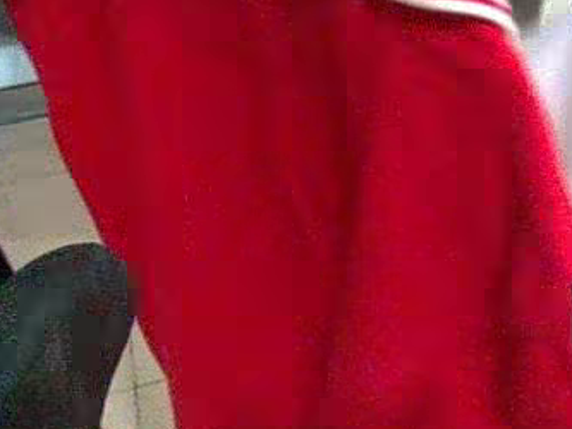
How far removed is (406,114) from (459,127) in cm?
1.5

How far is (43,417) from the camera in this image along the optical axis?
0.07 meters

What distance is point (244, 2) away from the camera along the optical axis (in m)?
0.22

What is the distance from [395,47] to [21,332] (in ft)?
0.43

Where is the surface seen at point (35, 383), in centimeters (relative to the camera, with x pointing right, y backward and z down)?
(-2.5, -6.9, 1.7)

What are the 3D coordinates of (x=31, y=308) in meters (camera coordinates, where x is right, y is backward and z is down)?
(-0.028, -0.078, 0.010)

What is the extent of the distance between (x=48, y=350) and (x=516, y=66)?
12.8cm

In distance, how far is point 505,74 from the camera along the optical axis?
16.4cm

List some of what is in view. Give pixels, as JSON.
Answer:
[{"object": "cloth", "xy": [310, 167]}]

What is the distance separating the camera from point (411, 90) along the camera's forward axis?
0.598 ft

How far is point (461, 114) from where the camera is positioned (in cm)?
17.6

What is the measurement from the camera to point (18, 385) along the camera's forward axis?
6.7cm

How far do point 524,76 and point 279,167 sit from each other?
0.10 metres

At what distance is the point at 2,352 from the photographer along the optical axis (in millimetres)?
70

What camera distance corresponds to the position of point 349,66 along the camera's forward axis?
0.20 meters
